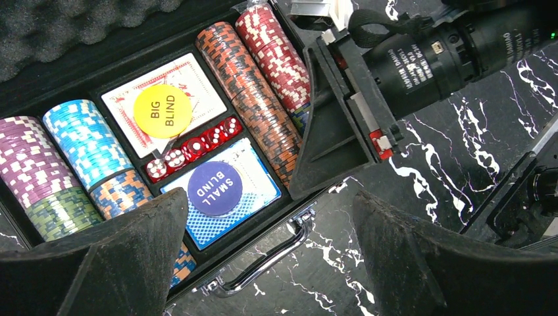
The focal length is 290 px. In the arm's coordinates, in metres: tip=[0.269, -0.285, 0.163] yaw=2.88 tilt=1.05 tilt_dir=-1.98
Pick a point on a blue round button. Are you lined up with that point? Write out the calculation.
Blue round button: pixel (216, 181)
Going straight down, the gripper lands at: (240, 198)
Error right in the picture ≈ -0.022 m
Error up in the picture ≈ 0.015 m
Picture right, in the arm's axes = (cos(yaw), sin(yaw)) = (cos(2.88), sin(2.88)) = (-0.966, 0.259)
Picture up, in the arm's axes = (-sin(yaw), cos(yaw)) = (-0.259, -0.966)
Move = error right × picture right + error up × picture up = -0.022 × (-0.966, 0.259) + 0.015 × (-0.259, -0.966) = (0.017, -0.020) m
New position = tip + move = (0.269, -0.285) + (0.017, -0.020) = (0.286, -0.305) m
Length of the move = √(0.017² + (-0.020)²) = 0.026 m
Lined up (within 0.02 m)? 0.026 ≥ 0.02, so no
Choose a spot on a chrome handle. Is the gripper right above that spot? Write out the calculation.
Chrome handle: pixel (224, 289)
Going straight down, the gripper lands at: (240, 198)
Error right in the picture ≈ -0.010 m
Error up in the picture ≈ -0.083 m
Picture right, in the arm's axes = (cos(yaw), sin(yaw)) = (cos(2.88), sin(2.88)) = (-0.966, 0.259)
Picture up, in the arm's axes = (-sin(yaw), cos(yaw)) = (-0.259, -0.966)
Move = error right × picture right + error up × picture up = -0.010 × (-0.966, 0.259) + (-0.083) × (-0.259, -0.966) = (0.031, 0.078) m
New position = tip + move = (0.269, -0.285) + (0.031, 0.078) = (0.300, -0.207) m
Length of the move = √(0.031² + 0.078²) = 0.084 m
Lined up (within 0.02 m)? 0.084 ≥ 0.02, so no
